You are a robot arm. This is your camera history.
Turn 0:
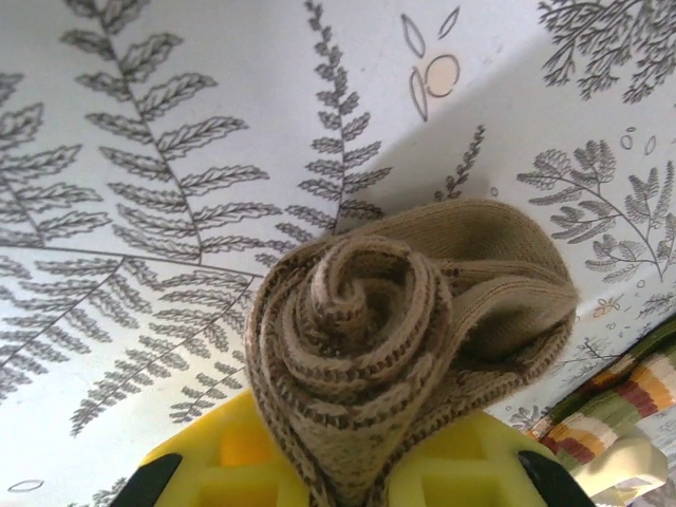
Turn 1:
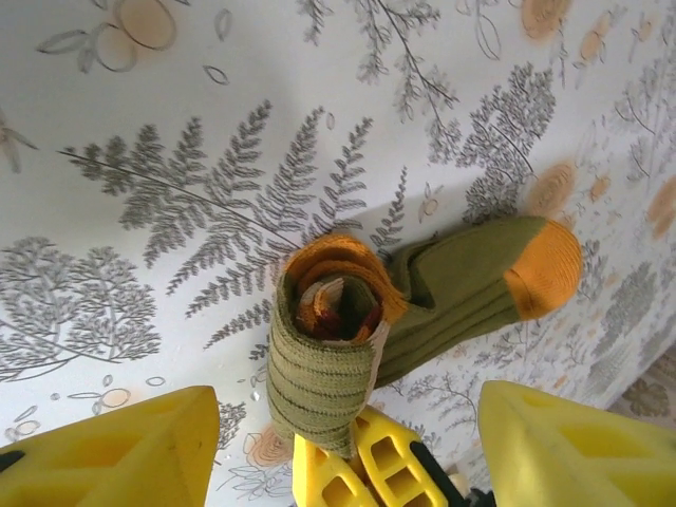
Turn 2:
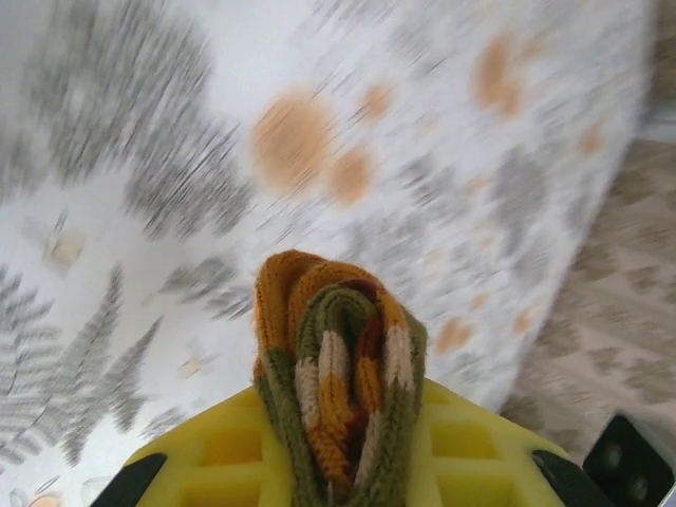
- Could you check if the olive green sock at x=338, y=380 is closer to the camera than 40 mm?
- nope
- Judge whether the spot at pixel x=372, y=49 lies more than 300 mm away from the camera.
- nope
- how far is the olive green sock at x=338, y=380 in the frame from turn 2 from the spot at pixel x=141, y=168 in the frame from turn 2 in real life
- 104 mm
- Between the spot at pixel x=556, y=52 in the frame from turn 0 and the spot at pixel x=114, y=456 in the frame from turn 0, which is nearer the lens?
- the spot at pixel x=556, y=52 in the frame from turn 0
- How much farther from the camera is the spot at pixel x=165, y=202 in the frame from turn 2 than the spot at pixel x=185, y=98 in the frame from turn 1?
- 35 mm
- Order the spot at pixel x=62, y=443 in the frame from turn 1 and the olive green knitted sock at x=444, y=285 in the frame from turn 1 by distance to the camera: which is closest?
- the spot at pixel x=62, y=443 in the frame from turn 1
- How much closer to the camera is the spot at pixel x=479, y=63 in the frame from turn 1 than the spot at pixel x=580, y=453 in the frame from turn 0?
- 70 mm
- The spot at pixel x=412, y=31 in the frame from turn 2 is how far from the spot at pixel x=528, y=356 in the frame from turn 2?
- 587 mm
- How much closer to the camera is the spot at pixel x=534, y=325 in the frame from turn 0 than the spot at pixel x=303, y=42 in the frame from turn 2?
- 78 mm
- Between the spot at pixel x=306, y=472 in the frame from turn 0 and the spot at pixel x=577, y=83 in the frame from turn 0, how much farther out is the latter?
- 26 mm
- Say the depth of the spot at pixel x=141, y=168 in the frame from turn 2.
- 134 mm
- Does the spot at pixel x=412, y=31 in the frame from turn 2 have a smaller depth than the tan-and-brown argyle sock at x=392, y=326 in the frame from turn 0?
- nope
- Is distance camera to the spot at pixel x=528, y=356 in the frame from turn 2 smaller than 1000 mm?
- yep
